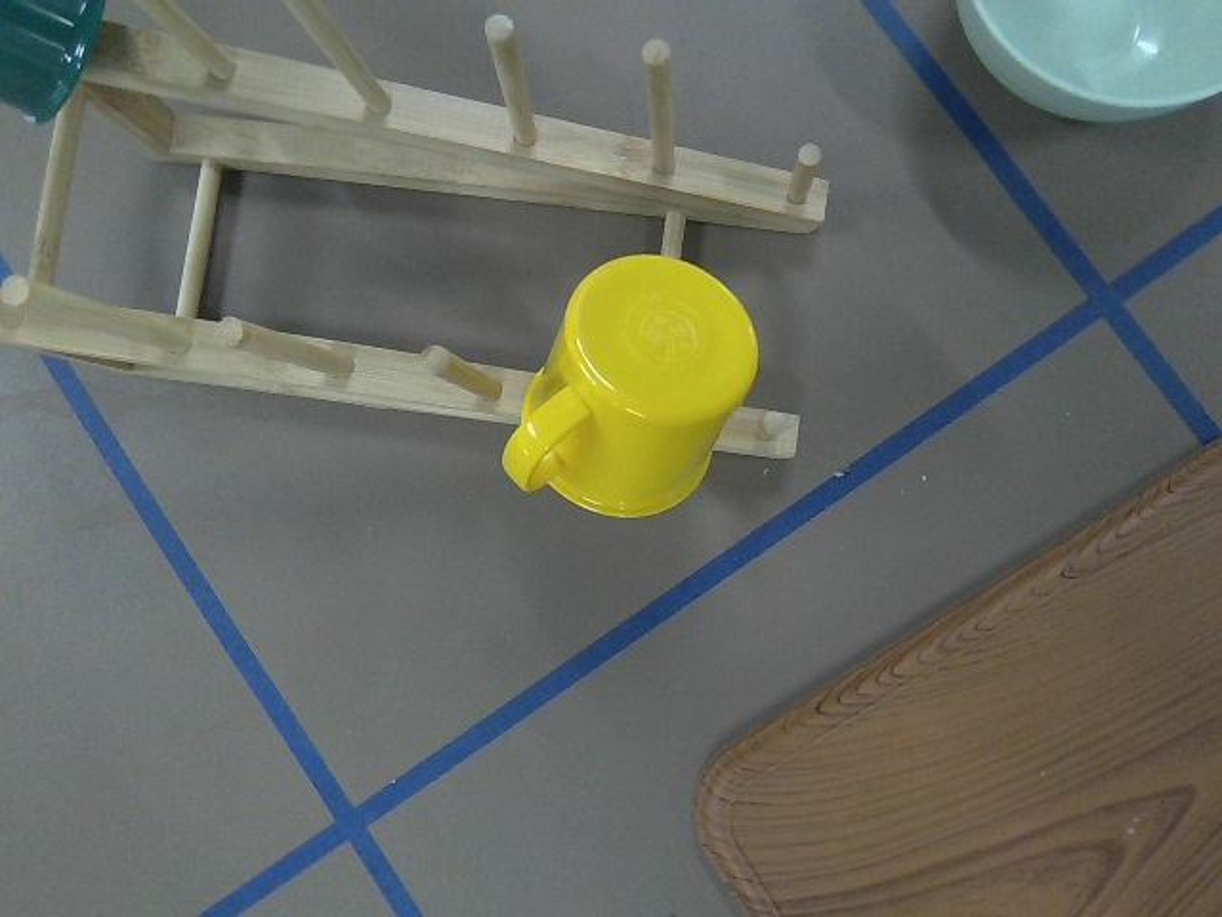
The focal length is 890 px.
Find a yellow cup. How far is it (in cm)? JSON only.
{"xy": [642, 381], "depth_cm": 27.9}
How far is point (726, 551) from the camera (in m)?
0.387
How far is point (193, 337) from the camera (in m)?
0.325
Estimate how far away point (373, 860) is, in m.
0.391
